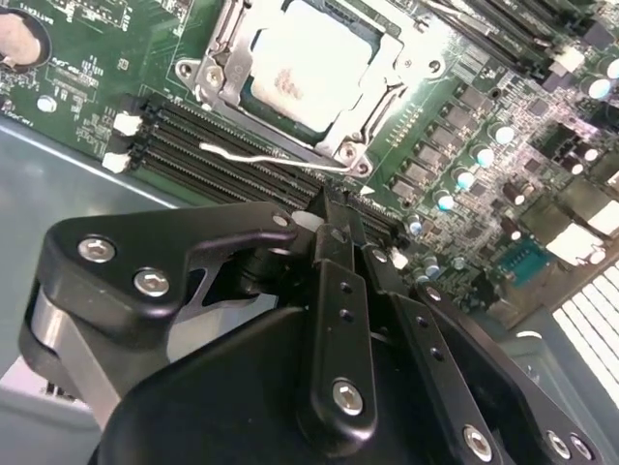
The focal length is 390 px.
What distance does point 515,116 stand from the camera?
7.00 inches

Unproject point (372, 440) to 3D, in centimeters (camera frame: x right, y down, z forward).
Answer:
(1.1, 3.5, 6.4)

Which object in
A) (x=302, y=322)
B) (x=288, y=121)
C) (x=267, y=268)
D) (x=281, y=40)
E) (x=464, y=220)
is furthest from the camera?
(x=464, y=220)

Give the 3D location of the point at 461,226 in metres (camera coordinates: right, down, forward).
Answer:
(0.085, -0.002, 0.210)

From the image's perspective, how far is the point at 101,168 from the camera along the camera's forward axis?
0.627 feet

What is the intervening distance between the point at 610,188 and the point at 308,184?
144mm

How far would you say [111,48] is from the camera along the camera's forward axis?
165mm

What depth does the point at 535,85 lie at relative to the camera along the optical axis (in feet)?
0.558

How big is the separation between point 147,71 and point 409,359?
16.2 centimetres

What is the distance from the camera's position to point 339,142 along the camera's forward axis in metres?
0.179

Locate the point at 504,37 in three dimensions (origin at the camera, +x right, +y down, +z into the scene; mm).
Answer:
(82, -80, 158)

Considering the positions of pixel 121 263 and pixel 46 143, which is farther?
pixel 46 143

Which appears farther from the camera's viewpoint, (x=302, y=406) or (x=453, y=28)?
(x=453, y=28)

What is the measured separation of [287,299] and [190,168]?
11.1cm

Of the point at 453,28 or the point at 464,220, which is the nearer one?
the point at 453,28

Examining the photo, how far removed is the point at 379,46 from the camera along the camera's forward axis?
158 millimetres

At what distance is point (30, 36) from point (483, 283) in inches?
9.98

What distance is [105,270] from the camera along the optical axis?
0.221 ft

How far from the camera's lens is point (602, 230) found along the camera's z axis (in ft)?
0.583

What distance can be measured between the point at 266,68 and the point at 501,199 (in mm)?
136

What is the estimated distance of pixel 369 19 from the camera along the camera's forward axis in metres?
0.153

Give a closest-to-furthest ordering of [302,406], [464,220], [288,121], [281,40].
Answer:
[302,406]
[281,40]
[288,121]
[464,220]

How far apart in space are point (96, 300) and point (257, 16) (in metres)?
0.131
